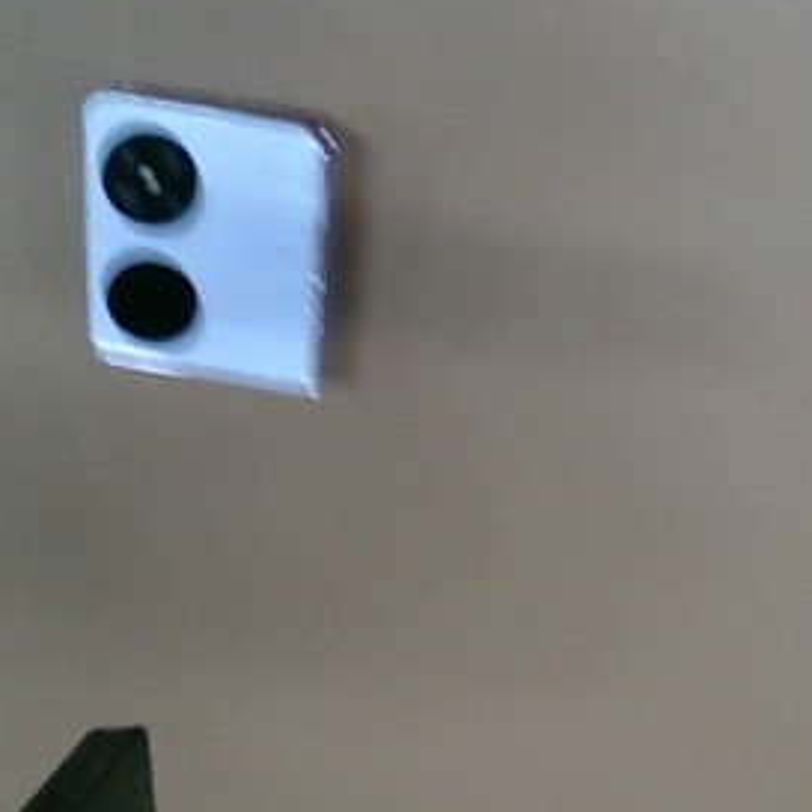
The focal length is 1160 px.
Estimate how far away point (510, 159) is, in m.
0.326
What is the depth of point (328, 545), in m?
0.383
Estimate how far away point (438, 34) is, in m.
0.317
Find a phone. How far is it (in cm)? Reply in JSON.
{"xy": [215, 239], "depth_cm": 33.1}
